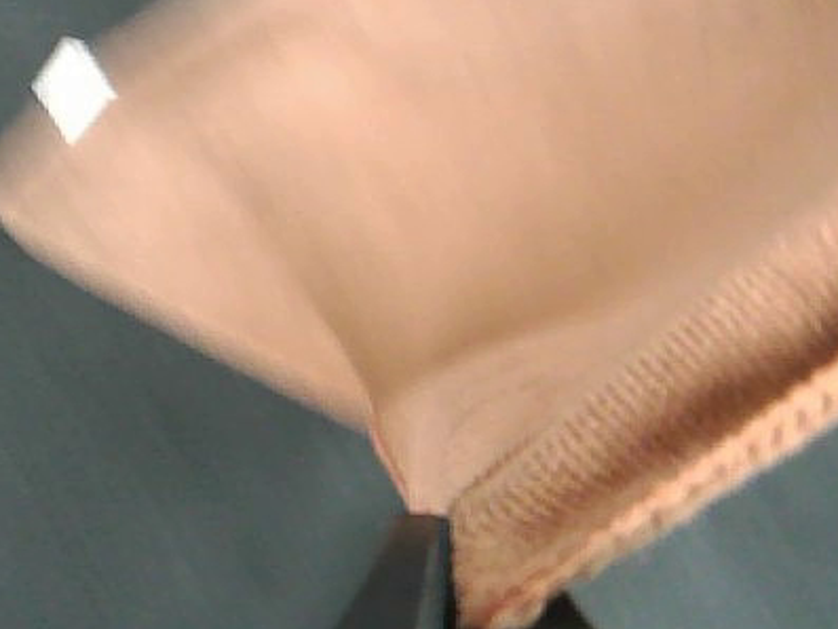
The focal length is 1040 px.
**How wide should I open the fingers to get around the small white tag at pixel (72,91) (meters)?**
0.028 meters

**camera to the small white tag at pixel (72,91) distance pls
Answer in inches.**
17.6 inches

